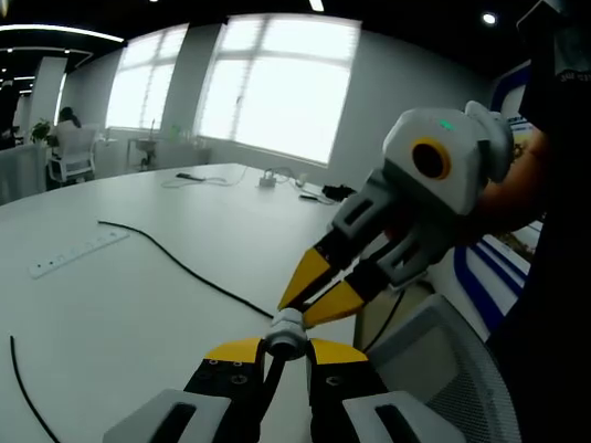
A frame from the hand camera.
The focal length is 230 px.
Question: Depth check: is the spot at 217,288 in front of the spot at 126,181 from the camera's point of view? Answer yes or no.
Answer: Yes.

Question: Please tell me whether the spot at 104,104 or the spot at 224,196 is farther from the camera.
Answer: The spot at 104,104.

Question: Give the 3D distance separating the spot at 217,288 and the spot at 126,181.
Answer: ~87.3 cm.

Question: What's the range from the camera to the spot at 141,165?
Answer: ~257.1 cm.

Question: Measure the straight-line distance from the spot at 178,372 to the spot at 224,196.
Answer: ~87.0 cm.

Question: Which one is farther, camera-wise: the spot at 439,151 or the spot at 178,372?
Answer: The spot at 178,372.

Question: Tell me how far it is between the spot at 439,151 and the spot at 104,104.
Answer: ~546.9 cm.

